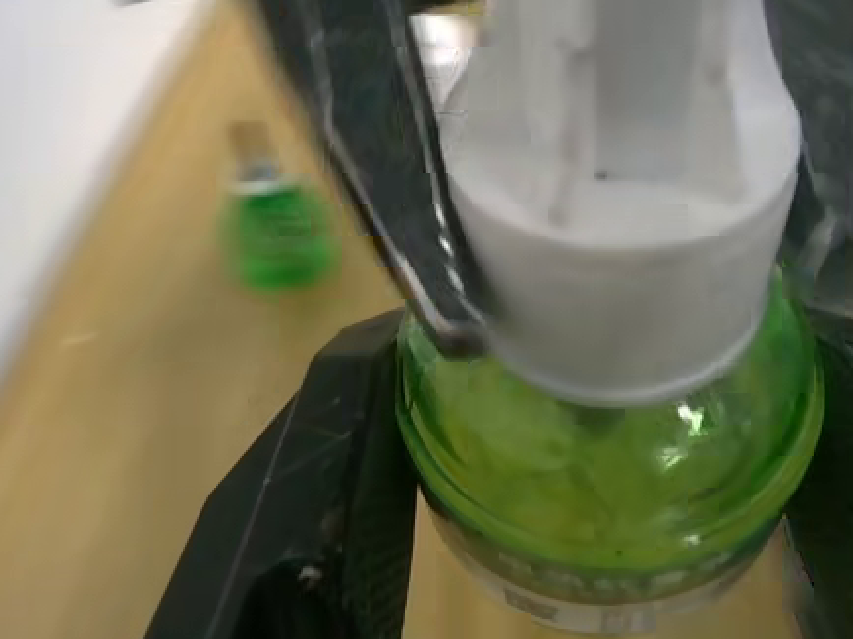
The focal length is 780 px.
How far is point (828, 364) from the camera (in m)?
0.07
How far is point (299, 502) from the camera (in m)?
0.06
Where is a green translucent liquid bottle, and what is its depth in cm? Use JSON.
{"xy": [602, 518], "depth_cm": 6.5}
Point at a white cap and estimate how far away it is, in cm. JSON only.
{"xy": [624, 138], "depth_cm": 5.2}
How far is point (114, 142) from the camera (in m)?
0.43
